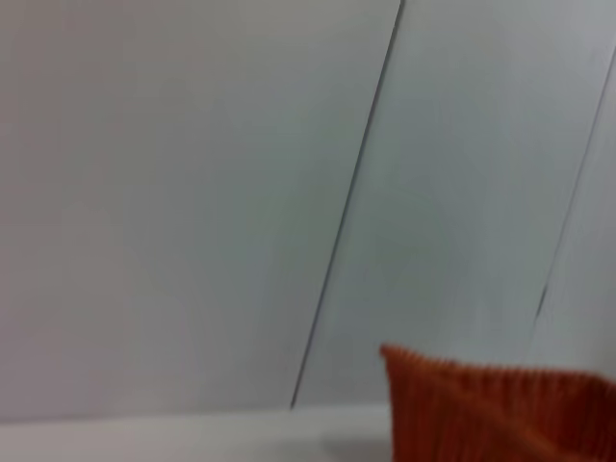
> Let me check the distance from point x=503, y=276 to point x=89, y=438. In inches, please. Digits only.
17.8
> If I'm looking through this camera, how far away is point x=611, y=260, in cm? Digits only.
77.3
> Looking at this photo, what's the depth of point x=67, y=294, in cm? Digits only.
40.6
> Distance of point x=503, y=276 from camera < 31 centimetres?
no
